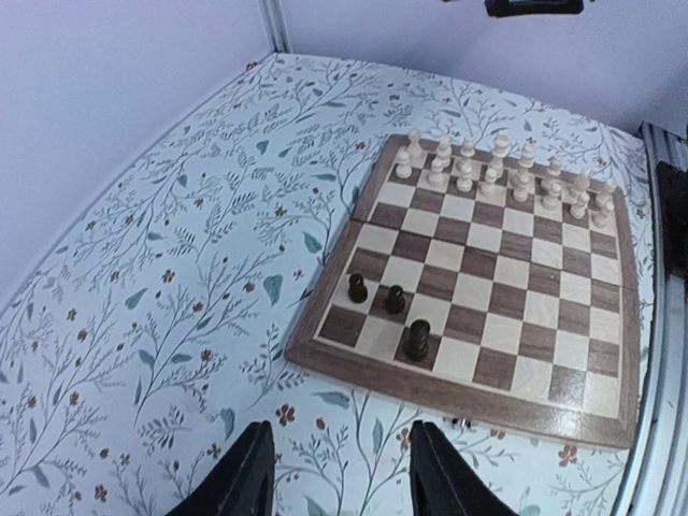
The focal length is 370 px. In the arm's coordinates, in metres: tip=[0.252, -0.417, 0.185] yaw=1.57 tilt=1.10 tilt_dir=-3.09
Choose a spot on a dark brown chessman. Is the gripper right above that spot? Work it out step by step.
Dark brown chessman: pixel (419, 333)
Going straight down, the gripper lands at: (368, 471)
Offset right in the picture ≈ 0.038 m
Offset up in the picture ≈ 0.081 m
Picture right, in the arm's axes = (cos(yaw), sin(yaw)) = (cos(1.57), sin(1.57)) = (0.001, 1.000)
Picture up, in the arm's axes = (-sin(yaw), cos(yaw)) = (-1.000, 0.001)
Move = offset right × picture right + offset up × picture up = 0.038 × (0.001, 1.000) + 0.081 × (-1.000, 0.001) = (-0.081, 0.038) m
New position = tip + move = (0.252, -0.417) + (-0.081, 0.038) = (0.171, -0.379) m
Distance to move = √((-0.081)² + 0.038²) = 0.089 m
Lined up (within 0.02 m)? 0.089 ≥ 0.02, so no
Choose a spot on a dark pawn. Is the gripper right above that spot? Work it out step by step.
Dark pawn: pixel (357, 289)
Going straight down, the gripper lands at: (368, 471)
Offset right in the picture ≈ -0.002 m
Offset up in the picture ≈ 0.132 m
Picture right, in the arm's axes = (cos(yaw), sin(yaw)) = (cos(1.57), sin(1.57)) = (0.001, 1.000)
Picture up, in the arm's axes = (-sin(yaw), cos(yaw)) = (-1.000, 0.001)
Move = offset right × picture right + offset up × picture up = -0.002 × (0.001, 1.000) + 0.132 × (-1.000, 0.001) = (-0.132, -0.002) m
New position = tip + move = (0.252, -0.417) + (-0.132, -0.002) = (0.120, -0.419) m
Distance to move = √((-0.132)² + (-0.002)²) = 0.132 m
Lined up (within 0.02 m)? 0.132 ≥ 0.02, so no
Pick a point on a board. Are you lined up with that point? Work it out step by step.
Board: pixel (524, 289)
Going straight down, the gripper lands at: (368, 471)
Offset right in the picture ≈ 0.137 m
Offset up in the picture ≈ 0.129 m
Picture right, in the arm's axes = (cos(yaw), sin(yaw)) = (cos(1.57), sin(1.57)) = (0.001, 1.000)
Picture up, in the arm's axes = (-sin(yaw), cos(yaw)) = (-1.000, 0.001)
Move = offset right × picture right + offset up × picture up = 0.137 × (0.001, 1.000) + 0.129 × (-1.000, 0.001) = (-0.129, 0.137) m
New position = tip + move = (0.252, -0.417) + (-0.129, 0.137) = (0.123, -0.280) m
Distance to move = √((-0.129)² + 0.137²) = 0.188 m
Lined up (within 0.02 m)? 0.188 ≥ 0.02, so no
